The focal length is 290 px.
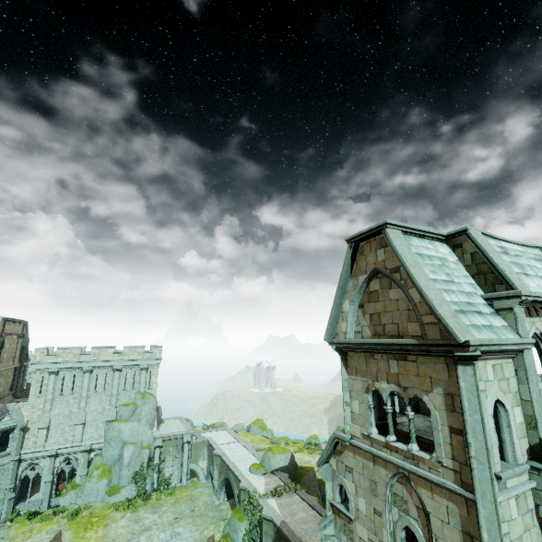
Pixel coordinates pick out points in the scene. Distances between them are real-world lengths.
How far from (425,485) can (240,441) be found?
3459 cm

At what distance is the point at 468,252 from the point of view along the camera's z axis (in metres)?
11.7

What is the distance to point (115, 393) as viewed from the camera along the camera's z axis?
123ft

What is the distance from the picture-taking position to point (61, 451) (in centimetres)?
3390

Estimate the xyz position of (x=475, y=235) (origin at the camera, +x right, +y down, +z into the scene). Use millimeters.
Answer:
(8083, -1398, 11420)

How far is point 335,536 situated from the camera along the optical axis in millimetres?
13248

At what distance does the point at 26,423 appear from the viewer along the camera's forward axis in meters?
33.2

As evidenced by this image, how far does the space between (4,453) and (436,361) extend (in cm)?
4254

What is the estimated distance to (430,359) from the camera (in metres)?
9.81

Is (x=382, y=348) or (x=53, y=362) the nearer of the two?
(x=382, y=348)

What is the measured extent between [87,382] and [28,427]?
652 cm

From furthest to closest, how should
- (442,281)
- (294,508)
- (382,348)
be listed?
(294,508) → (382,348) → (442,281)

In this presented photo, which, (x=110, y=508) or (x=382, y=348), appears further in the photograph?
(x=110, y=508)

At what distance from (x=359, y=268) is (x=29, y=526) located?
41131 mm

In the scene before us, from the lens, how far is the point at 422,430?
13.4 m

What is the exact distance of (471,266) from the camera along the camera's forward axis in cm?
1158

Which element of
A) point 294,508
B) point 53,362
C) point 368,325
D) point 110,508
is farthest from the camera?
point 53,362

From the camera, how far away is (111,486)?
111 ft

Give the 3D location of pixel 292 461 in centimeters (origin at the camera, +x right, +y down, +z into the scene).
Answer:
(239, 2027, 3182)

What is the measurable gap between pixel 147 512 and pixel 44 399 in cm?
1683

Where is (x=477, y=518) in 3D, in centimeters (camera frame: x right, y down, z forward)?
(567, 676, 807)

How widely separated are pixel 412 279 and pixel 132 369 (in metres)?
38.8
